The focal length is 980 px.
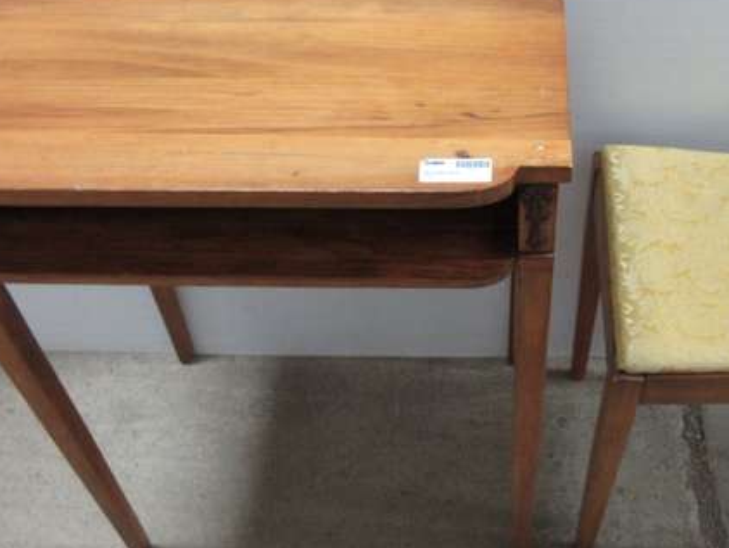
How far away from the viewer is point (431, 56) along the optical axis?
99cm

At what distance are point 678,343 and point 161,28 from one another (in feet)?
2.21

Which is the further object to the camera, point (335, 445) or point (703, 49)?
point (335, 445)

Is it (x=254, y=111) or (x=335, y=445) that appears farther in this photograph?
(x=335, y=445)

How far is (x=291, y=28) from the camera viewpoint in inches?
40.9

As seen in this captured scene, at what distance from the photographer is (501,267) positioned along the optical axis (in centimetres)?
99

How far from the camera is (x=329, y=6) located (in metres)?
1.06

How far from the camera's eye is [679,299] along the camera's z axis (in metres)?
1.16

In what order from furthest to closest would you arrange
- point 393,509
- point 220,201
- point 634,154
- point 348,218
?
point 393,509 → point 634,154 → point 348,218 → point 220,201

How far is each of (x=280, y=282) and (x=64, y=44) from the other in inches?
13.1

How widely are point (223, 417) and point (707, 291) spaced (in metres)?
0.91

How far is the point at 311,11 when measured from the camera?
41.6 inches

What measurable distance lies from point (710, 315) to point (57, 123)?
0.75 m

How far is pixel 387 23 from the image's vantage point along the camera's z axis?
1.03m

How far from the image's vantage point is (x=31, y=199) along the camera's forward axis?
3.01 feet

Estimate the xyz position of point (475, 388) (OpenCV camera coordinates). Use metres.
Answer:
(0.20, 0.20, 1.73)

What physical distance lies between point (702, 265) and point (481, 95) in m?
0.43

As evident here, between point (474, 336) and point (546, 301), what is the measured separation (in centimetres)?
73

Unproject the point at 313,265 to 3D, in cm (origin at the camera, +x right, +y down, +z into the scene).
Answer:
(-5, -1, 101)

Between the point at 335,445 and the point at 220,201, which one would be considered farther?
the point at 335,445

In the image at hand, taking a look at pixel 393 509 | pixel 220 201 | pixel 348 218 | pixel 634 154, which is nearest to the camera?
pixel 220 201

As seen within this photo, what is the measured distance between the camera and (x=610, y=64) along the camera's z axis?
1.28 meters

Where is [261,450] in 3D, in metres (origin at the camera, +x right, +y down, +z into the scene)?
(-0.17, 0.30, 1.69)
